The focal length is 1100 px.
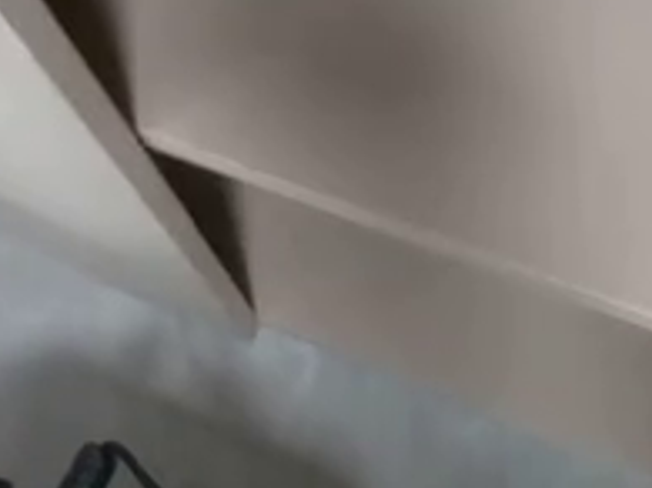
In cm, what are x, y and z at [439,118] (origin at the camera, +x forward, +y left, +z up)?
(54.9, -5.4, 6.1)

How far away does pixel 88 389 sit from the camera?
3.001 ft

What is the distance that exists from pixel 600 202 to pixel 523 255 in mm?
42

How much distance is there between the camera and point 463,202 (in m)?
0.535

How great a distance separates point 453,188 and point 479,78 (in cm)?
5.8

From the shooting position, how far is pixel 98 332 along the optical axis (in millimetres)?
925

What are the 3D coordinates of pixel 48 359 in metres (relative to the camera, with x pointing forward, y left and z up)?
(0.928, 0.241, -0.101)

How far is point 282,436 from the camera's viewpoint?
2.886ft

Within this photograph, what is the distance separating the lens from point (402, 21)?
1.850ft

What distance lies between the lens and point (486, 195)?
53.4 cm

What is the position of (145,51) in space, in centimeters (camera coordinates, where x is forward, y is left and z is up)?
(57.3, 9.5, 10.1)

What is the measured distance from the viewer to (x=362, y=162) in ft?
1.798

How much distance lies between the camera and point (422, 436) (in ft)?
2.820

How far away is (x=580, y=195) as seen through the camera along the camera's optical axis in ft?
1.720
